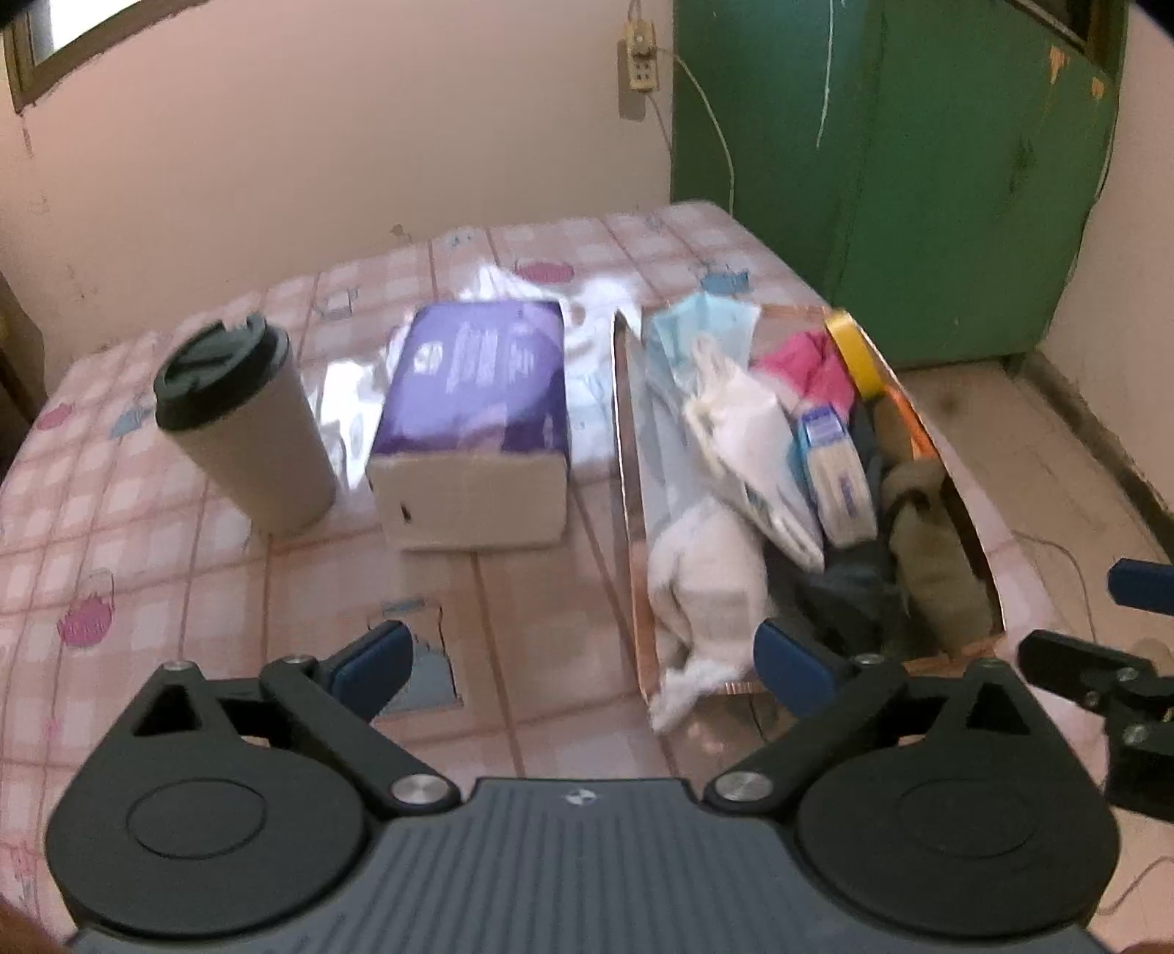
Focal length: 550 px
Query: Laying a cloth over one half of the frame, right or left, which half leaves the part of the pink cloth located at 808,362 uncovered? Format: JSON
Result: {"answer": "left"}
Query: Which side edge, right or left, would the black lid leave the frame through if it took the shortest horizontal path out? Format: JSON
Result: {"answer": "left"}
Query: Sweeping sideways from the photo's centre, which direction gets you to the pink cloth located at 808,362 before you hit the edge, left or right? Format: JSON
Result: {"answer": "right"}
